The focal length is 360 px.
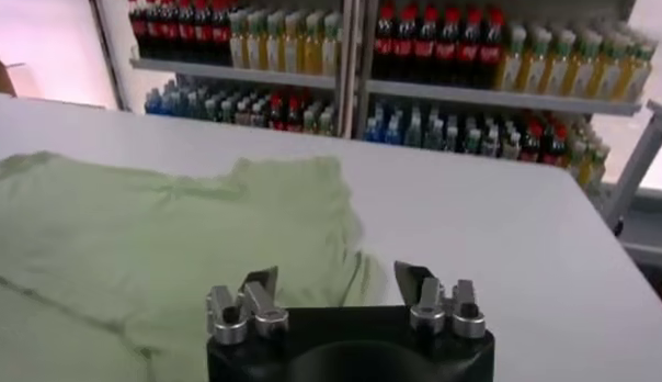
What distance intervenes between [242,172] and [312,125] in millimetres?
915

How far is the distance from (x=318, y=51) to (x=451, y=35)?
455 mm

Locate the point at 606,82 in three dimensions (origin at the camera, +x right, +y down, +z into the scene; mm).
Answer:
(874, -342, 1150)

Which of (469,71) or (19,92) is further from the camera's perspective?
(19,92)

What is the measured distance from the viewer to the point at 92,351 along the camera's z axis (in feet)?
1.015

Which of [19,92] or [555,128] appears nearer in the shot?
[555,128]

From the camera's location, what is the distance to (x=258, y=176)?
555 millimetres

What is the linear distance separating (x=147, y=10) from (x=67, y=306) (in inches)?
54.82

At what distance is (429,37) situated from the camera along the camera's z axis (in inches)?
47.84

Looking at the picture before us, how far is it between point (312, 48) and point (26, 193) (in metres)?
1.030

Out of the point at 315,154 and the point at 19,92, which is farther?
the point at 19,92

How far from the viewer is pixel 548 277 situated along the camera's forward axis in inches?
15.90

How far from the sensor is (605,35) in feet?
3.786

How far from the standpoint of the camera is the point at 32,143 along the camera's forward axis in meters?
0.634

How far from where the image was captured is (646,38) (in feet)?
3.687

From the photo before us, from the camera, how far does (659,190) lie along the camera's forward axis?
1854 mm

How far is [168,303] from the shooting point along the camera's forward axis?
1.156 feet

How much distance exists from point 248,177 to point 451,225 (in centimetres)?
30.0

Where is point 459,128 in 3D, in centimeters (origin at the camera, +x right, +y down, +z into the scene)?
(50.2, -24.1, 142.0)

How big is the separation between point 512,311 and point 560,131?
114.2 centimetres

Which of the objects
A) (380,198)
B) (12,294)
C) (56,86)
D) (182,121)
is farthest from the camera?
(56,86)

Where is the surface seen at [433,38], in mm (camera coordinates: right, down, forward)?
(342, -506, 1216)

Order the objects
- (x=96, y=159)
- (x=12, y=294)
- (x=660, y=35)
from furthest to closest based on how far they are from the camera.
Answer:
(x=660, y=35) → (x=96, y=159) → (x=12, y=294)
